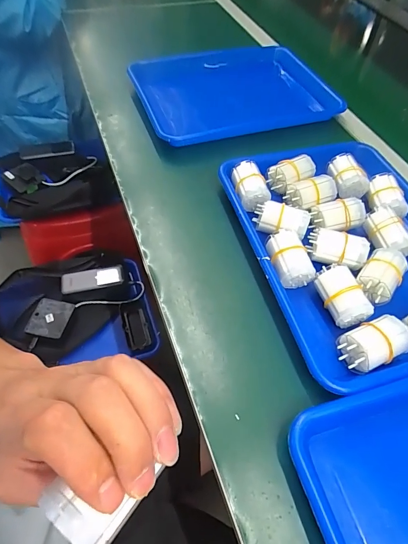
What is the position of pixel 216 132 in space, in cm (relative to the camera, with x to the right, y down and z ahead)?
(1.9, -21.7, 52.6)

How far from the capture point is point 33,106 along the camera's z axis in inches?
37.15

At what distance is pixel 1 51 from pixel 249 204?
783 mm

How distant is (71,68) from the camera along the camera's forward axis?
2.910 ft

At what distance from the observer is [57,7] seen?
2.587 ft

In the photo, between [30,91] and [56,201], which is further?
[30,91]

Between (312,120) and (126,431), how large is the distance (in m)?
0.60

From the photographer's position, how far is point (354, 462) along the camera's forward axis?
28.5 centimetres

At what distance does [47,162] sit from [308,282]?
754 mm

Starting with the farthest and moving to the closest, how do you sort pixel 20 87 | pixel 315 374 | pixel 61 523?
pixel 20 87 → pixel 315 374 → pixel 61 523

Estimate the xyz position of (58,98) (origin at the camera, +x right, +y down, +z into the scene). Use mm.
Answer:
(-398, -475, 930)

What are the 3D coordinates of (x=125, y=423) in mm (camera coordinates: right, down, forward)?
(-34, 67, 149)

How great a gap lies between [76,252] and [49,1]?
580 mm

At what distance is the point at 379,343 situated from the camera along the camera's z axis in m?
0.31

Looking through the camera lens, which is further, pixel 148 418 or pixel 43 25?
pixel 43 25

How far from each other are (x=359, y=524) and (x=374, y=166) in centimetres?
45.3

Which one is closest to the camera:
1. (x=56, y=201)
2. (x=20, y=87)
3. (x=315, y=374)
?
(x=315, y=374)

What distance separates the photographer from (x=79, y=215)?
0.79 metres

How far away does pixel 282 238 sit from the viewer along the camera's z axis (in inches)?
14.96

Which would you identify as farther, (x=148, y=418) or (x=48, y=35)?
(x=48, y=35)

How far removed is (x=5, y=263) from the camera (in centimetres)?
134.8

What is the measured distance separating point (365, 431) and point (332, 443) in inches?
1.33

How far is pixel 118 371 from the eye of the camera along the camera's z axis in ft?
0.55
